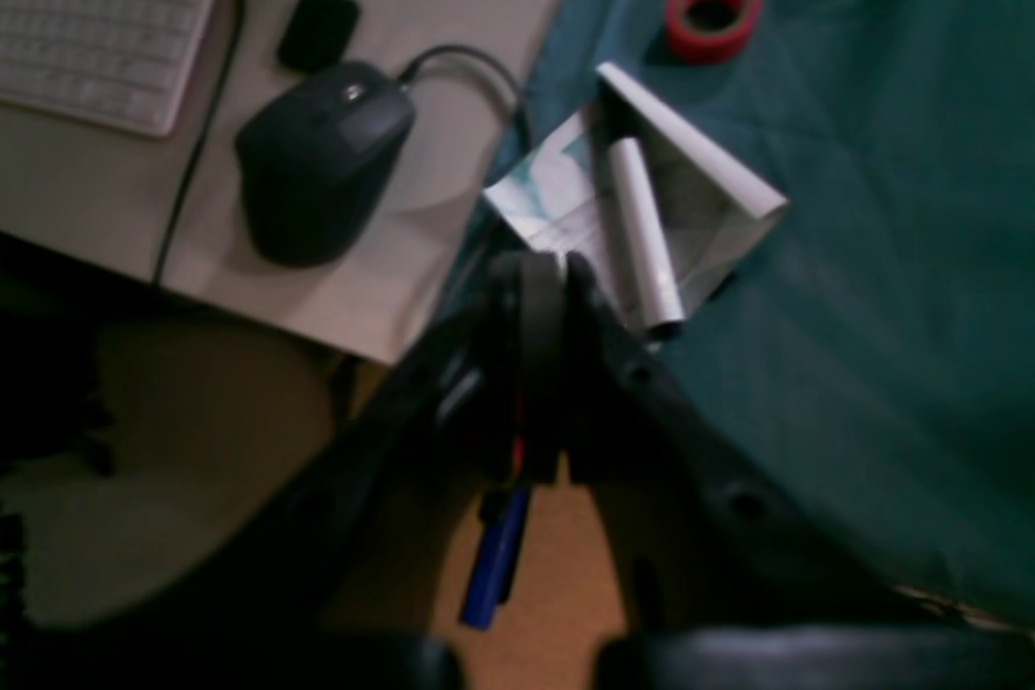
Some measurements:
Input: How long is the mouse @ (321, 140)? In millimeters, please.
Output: around 117 millimeters
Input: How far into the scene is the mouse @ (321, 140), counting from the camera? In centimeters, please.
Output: around 26.8 centimeters
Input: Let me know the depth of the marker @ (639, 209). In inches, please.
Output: around 10.3 inches
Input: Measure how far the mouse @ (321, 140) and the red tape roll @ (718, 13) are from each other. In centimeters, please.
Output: around 21.7 centimeters
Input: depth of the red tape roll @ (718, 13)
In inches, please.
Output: around 11.2 inches
